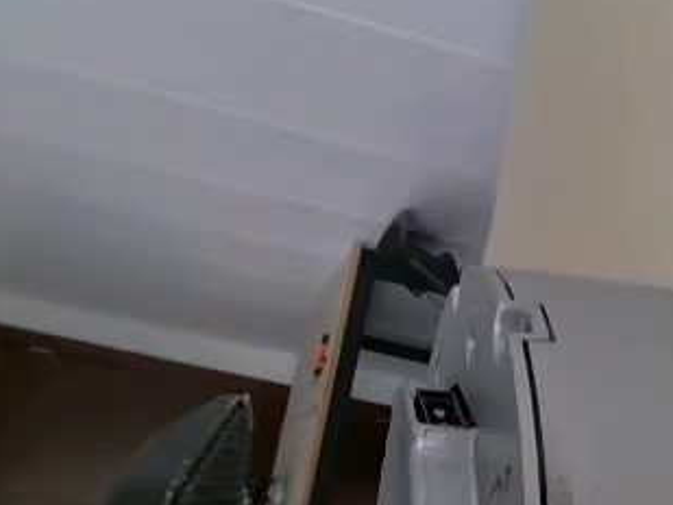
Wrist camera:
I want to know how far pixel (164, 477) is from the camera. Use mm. 81 mm
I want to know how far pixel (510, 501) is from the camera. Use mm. 73 mm
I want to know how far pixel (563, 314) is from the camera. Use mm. 85 mm
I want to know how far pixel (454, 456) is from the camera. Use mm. 87 mm
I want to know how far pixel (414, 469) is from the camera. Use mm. 88 mm
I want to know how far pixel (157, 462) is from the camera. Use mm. 84 mm
